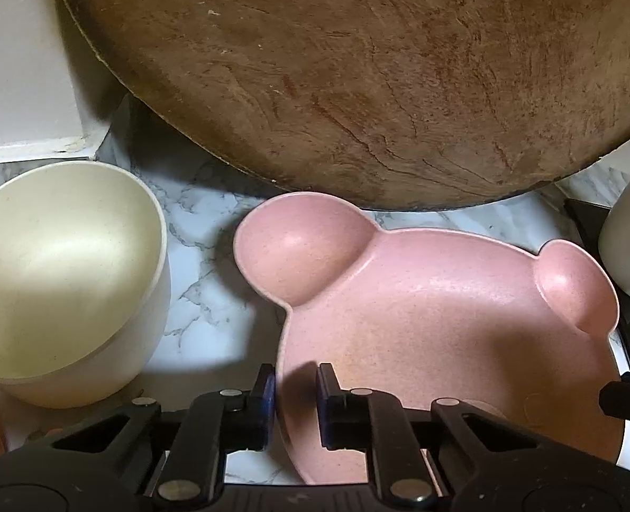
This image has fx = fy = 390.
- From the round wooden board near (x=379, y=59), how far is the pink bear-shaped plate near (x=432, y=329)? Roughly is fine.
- Looks like 0.14 m.
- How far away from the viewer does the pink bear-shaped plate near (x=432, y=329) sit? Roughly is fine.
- Roughly 0.20 m from the viewpoint.
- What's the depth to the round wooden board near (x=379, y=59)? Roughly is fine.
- Roughly 0.16 m from the viewpoint.
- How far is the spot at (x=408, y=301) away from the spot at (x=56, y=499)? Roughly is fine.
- 0.18 m
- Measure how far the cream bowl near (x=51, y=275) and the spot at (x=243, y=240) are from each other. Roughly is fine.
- Best guess: 0.11 m.
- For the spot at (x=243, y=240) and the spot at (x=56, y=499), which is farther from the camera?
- The spot at (x=243, y=240) is farther.
